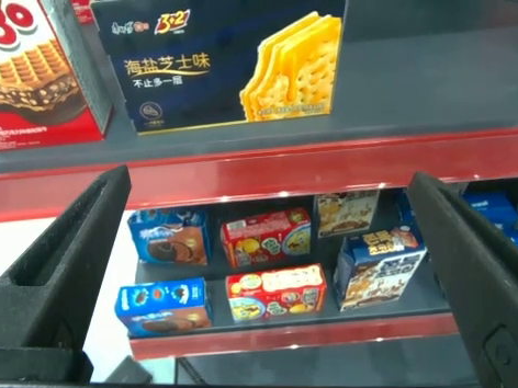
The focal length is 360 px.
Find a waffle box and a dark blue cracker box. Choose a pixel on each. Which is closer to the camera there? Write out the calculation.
Waffle box: pixel (226, 61), depth ~ 23.9 cm
Dark blue cracker box: pixel (380, 257), depth ~ 45.7 cm
Comparison: 23.9 < 45.7
Answer: waffle box
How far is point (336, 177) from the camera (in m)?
0.271
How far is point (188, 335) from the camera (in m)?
0.549
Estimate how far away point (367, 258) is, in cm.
45.7
